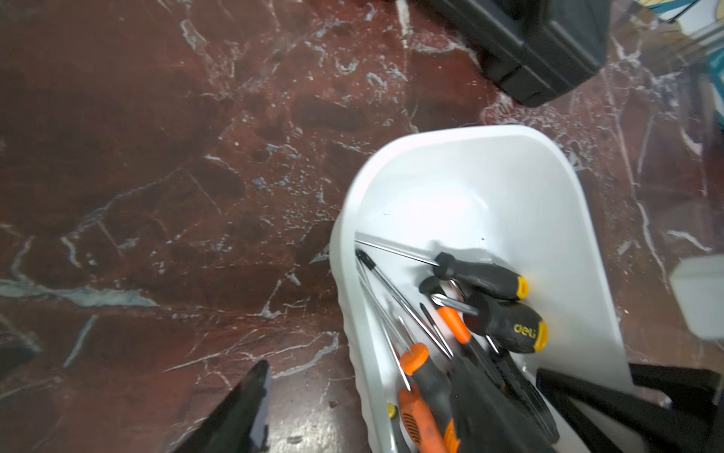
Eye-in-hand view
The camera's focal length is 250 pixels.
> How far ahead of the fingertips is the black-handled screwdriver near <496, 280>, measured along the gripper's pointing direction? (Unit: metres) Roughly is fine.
0.08 metres from the fingertips.
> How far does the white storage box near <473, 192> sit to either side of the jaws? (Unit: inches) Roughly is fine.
Best guess: 3 inches to the right.
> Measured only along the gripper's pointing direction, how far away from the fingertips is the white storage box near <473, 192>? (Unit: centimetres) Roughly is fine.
About 12 centimetres along the axis.
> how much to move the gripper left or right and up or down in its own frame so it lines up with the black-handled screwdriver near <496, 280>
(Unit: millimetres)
Go 93 millimetres to the right and 24 millimetres down.
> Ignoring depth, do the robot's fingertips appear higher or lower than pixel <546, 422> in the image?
In the image, the robot's fingertips appear higher than pixel <546, 422>.
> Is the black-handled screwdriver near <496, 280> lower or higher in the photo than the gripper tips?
In the photo, the black-handled screwdriver near <496, 280> appears higher than the gripper tips.
